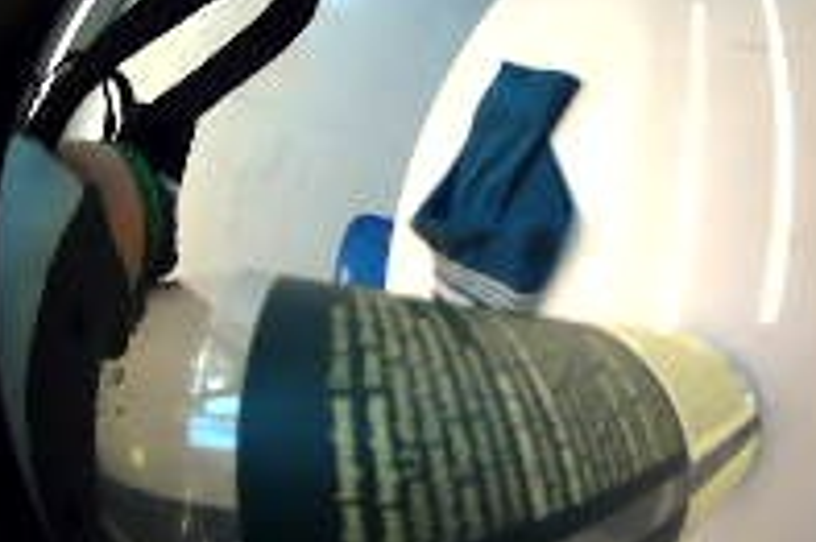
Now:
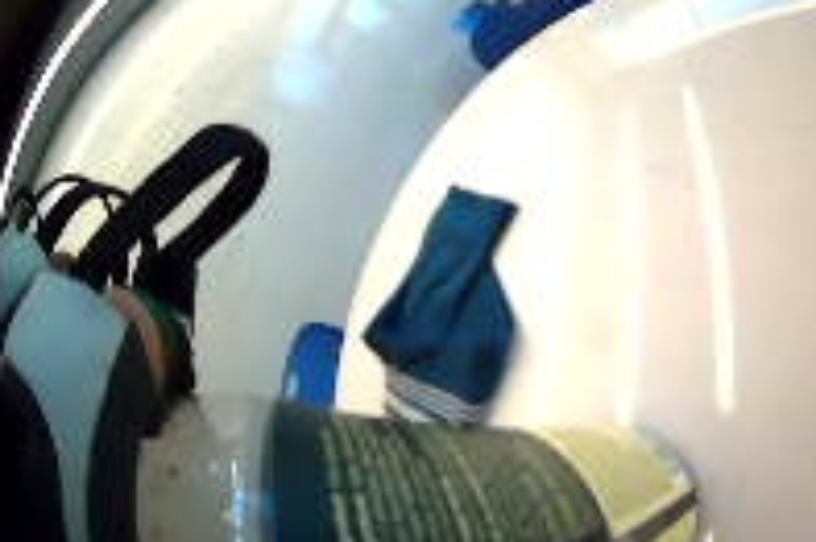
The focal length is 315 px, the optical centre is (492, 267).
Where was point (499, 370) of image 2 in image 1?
[553, 259]
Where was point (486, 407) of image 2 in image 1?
[538, 298]
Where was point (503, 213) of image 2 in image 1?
[564, 87]
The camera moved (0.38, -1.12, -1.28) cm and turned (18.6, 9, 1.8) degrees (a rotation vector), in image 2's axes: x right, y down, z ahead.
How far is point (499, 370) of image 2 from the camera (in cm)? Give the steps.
In image 1: (553, 259)
Lens distortion: small
With the camera's turn undone = (553, 259) rotated by (-18.6, -9, -1.8) degrees = (505, 362)
Shift in y = 362 - 370 = -8 px, too small to triangulate
Depth by eye ≈ 20.1 cm
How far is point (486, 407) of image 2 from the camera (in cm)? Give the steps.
In image 1: (538, 298)
Lens distortion: too large to triangulate
Depth by eye ≈ 19.8 cm
